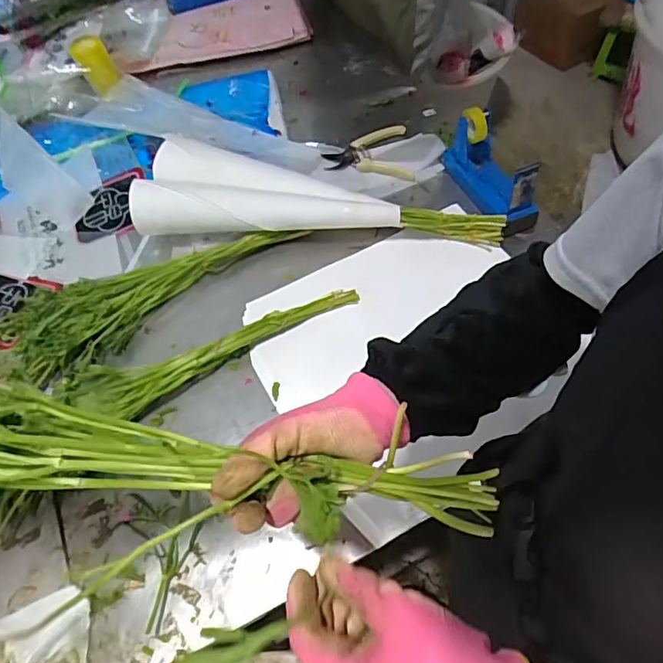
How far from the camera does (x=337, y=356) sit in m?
0.859

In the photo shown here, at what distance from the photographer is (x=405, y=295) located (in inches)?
32.72

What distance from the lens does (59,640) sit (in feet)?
1.910

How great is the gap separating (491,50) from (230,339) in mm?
1648

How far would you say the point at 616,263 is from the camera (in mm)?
322

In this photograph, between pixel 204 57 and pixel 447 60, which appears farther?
pixel 447 60

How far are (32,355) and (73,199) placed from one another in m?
0.335

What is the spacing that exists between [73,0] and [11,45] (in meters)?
0.191

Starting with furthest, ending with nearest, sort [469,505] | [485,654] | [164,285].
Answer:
1. [164,285]
2. [469,505]
3. [485,654]

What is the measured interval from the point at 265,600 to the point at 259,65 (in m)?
1.029

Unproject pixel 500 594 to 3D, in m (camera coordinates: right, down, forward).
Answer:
(0.138, 0.214, 0.429)

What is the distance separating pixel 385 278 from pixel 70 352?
0.459m

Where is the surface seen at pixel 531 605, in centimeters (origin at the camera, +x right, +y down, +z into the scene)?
(15.0, 20.5, 39.3)

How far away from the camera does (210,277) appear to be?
816 mm

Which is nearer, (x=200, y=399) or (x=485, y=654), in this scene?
(x=485, y=654)

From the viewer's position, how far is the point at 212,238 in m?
0.848

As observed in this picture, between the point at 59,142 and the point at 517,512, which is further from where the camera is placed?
the point at 59,142

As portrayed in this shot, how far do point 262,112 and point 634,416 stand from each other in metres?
0.983

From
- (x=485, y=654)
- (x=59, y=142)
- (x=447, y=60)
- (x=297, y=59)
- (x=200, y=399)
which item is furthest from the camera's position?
(x=447, y=60)

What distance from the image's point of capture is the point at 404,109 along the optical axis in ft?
3.458

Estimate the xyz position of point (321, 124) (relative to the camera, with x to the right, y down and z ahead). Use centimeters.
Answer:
(-1.8, -42.2, 104.8)

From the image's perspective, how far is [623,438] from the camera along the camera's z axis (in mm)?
277

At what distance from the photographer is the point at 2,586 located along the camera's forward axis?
632 millimetres
